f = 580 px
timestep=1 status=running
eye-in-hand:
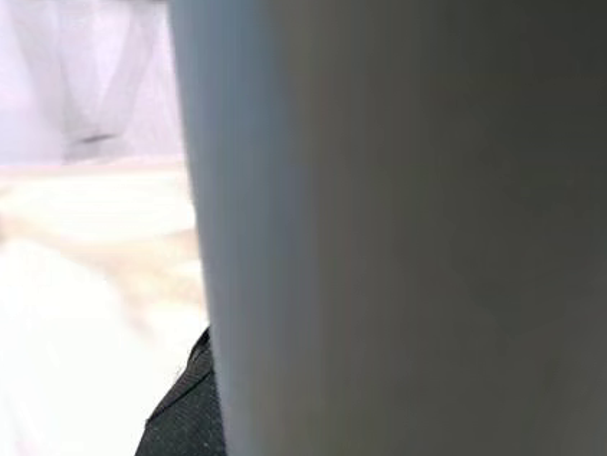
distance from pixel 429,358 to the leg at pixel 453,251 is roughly 1.0 cm
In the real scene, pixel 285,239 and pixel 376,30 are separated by 1.9 cm, point to point.
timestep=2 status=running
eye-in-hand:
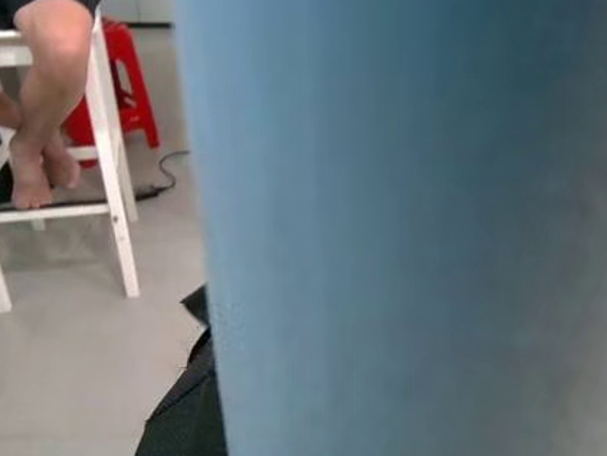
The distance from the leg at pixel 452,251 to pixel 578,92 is 1.6 cm.
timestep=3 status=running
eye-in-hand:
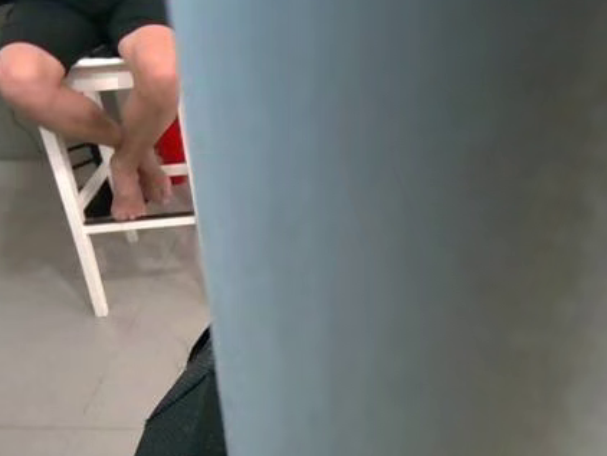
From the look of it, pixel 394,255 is 5.0 cm from the camera.
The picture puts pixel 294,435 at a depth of 5.9 cm.
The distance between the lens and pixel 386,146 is 4.8 cm.
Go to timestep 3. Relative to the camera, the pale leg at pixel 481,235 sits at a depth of 4.8 cm.
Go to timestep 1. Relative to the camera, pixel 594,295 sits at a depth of 4.7 cm.
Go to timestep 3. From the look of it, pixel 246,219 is 5.5 cm from the camera.
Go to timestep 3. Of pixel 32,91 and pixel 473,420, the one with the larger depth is pixel 32,91.
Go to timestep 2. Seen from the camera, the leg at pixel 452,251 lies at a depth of 4.8 cm.
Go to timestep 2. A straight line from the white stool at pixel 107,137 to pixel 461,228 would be 133.7 cm long.
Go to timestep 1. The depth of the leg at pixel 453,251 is 4.8 cm.
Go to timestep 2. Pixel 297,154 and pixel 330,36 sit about 1.0 cm from each other.
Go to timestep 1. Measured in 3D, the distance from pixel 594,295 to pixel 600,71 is 1.8 cm.
